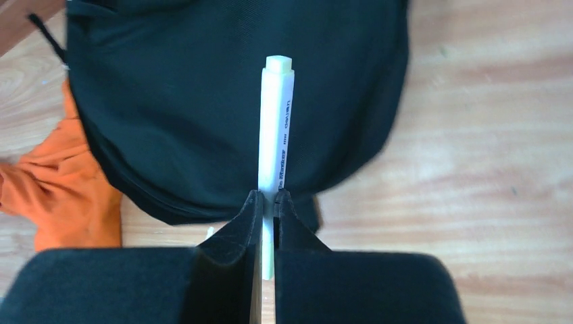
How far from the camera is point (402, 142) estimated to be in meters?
0.274

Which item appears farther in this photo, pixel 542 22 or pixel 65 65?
pixel 65 65

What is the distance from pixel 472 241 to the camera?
26.0 centimetres

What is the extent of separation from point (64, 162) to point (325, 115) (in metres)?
0.373

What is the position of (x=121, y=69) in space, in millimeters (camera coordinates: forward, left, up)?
(272, 153, 86)

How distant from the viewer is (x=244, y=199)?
0.742 feet

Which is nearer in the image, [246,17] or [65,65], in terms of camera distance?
[246,17]

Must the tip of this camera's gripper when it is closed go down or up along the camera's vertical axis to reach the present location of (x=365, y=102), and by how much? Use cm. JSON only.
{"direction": "up", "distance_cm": 5.8}

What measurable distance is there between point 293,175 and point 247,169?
0.131 ft

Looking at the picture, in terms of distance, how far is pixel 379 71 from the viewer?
0.610ft

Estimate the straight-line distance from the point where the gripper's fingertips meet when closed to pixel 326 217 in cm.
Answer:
16.9

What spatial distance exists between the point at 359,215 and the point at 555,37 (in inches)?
8.55

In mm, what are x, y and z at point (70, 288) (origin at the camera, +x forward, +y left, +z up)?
(31, 23, -14)

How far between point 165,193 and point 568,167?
340 millimetres

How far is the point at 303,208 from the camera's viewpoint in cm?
30.4

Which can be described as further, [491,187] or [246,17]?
[491,187]

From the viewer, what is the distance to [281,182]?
13.3 centimetres

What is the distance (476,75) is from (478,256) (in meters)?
0.161

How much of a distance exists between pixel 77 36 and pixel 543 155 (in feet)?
1.416

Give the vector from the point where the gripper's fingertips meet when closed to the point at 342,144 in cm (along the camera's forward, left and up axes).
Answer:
(5.8, -4.8, 3.1)

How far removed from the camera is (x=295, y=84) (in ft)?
0.693

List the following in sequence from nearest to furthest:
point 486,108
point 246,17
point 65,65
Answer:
point 246,17 < point 486,108 < point 65,65

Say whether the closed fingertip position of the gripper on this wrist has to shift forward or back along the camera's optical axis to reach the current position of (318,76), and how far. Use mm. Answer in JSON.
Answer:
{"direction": "forward", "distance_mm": 56}

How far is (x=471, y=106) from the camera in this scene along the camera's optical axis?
0.830 ft

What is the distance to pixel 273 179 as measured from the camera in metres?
0.129

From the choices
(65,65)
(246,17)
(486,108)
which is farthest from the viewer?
(65,65)

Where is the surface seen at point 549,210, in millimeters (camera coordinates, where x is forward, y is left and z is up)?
(239, -221, -42)
